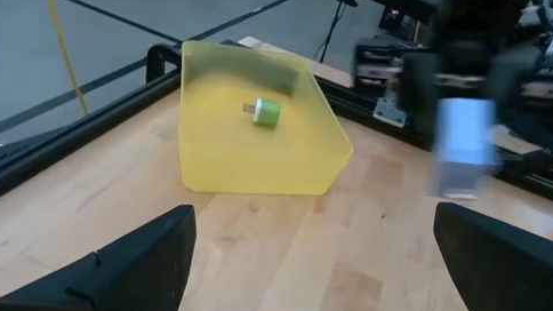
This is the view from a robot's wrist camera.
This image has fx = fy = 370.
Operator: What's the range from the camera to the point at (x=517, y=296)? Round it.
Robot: approximately 3 inches
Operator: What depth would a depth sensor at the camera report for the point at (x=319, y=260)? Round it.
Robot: approximately 14 inches
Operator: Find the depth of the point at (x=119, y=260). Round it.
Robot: approximately 3 inches
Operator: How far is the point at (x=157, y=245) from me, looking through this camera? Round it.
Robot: approximately 3 inches
